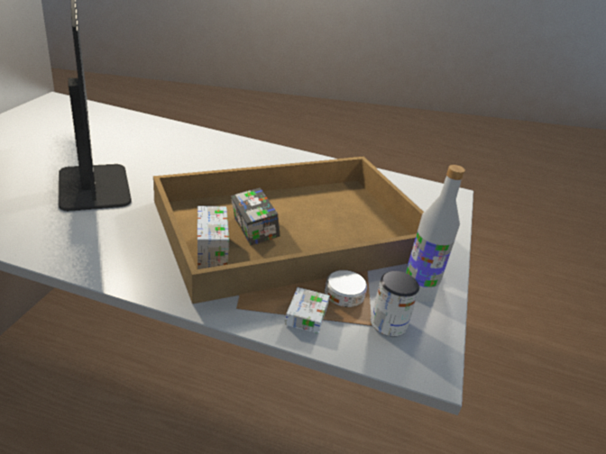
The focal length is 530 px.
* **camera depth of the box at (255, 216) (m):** 1.202
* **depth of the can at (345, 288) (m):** 1.081
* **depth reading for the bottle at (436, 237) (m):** 1.044
